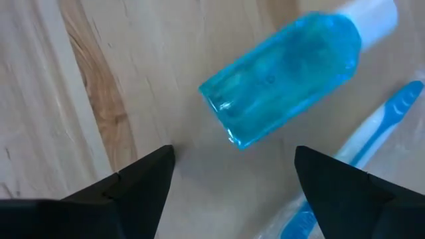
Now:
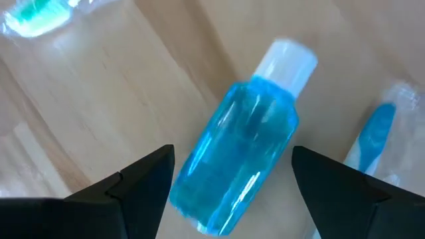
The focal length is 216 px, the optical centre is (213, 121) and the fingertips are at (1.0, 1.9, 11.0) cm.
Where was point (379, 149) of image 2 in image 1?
[400, 117]
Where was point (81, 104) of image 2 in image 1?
out of view
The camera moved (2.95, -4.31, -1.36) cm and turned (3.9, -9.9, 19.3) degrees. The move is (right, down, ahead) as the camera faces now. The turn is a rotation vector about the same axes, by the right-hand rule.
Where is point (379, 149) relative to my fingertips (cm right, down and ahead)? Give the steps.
Same point in image 1: (400, 117)
Lens distortion: small
Without the rotation = (400, 117) rotated by (-3.9, 9.9, -19.3) degrees = (462, 52)
Shift in y = 52 - 149 = -97 px
Pixels from centre = 52 - 121 = -69 px
Depth = (focal length * move down - pixels from centre * move ahead) / shift = (216 * (-4.31) - (-69) * (-1.36)) / (-97) = (-930.96 - 93.84) / (-97) = -1024.8 / (-97) = 10.6 cm
Right of the camera = (x - centre x) * depth / focal length = (379 - 213) * 10.6 / 216 = 8.1 cm
Down from the camera = (y - centre y) * depth / focal length = (149 - 121) * 10.6 / 216 = 1.4 cm
From the fingertips = (right, down, depth) - fingertips = (8.1, 1.4, 10.6) - (1.0, 1.9, 11.0) = (7.1, -0.5, -0.4) cm
Is that point where the fingertips would close? no
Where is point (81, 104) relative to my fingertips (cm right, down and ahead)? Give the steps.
Same point in image 1: out of view, so can't triangulate
Depth by eye ≈ 12.2 cm
Right of the camera = (x - centre x) * depth / focal length = (81 - 213) * 12.2 / 216 = -7.5 cm
Down from the camera = (y - centre y) * depth / focal length = (104 - 121) * 12.2 / 216 = -1.0 cm
From the fingertips = (right, down, depth) - fingertips = (-7.5, -1.0, 12.2) - (1.0, 1.9, 11.0) = (-8.5, -2.9, 1.2) cm
Is that point where the fingertips would close? no
